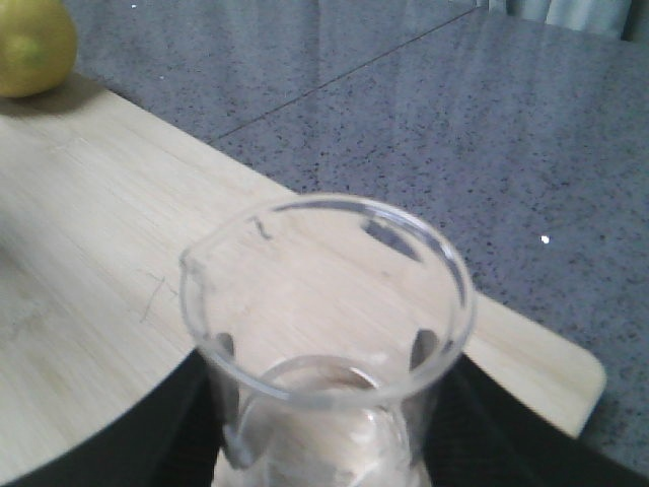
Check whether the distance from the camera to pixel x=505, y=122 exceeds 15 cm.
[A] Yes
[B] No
A

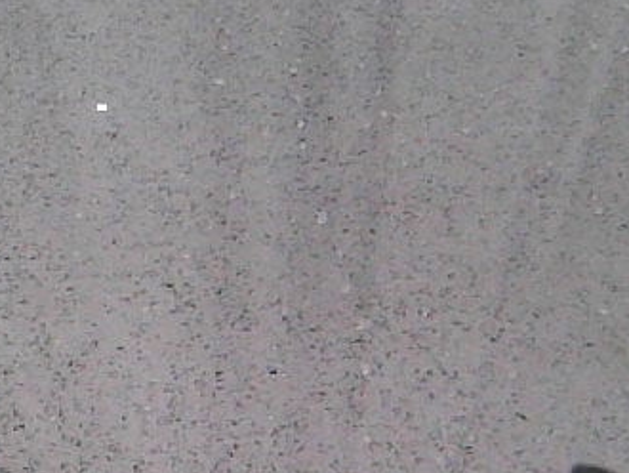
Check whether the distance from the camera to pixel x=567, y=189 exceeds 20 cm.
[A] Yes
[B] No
A

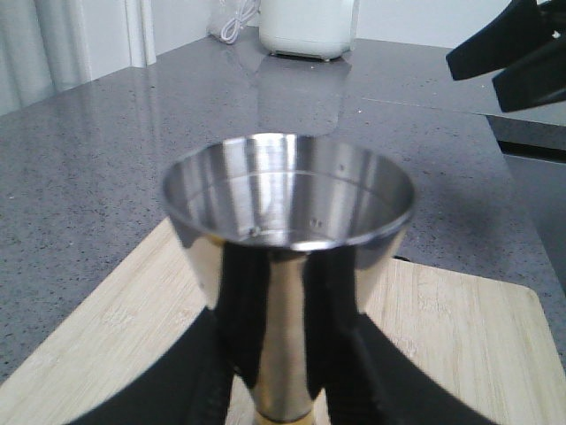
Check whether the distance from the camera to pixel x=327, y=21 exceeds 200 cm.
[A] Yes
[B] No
B

